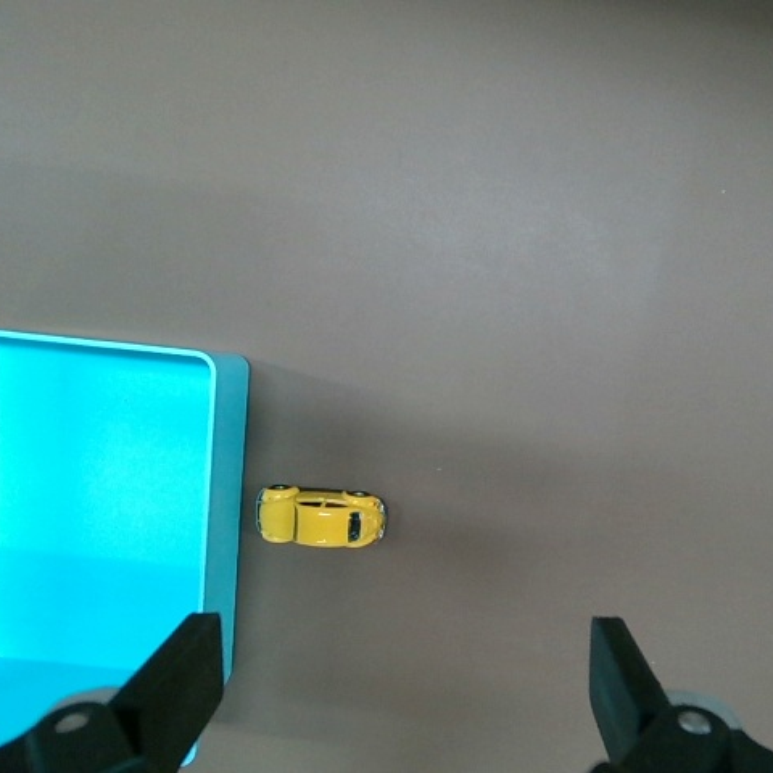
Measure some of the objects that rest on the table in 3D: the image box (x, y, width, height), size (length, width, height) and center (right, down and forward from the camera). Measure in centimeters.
yellow toy car: [256, 485, 132, 63]; [10.7, 4.7, 3.6]; [-5.4, 10.9, 54.7] cm

